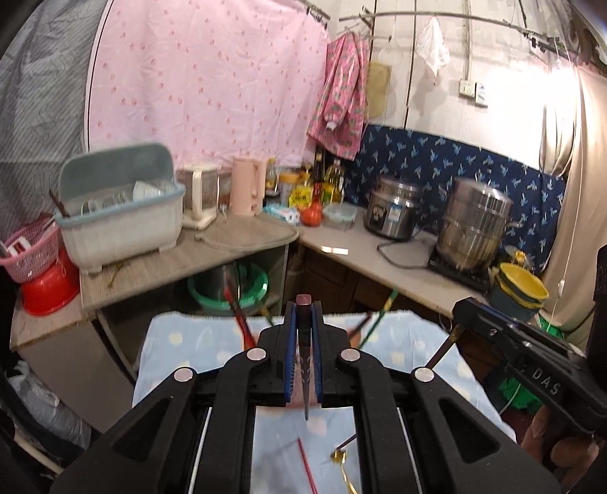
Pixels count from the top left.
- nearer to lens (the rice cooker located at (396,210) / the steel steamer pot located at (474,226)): The steel steamer pot
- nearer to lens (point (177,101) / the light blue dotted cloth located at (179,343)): The light blue dotted cloth located at (179,343)
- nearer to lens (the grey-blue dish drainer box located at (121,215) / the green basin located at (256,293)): The grey-blue dish drainer box
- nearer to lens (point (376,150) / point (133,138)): Point (133,138)
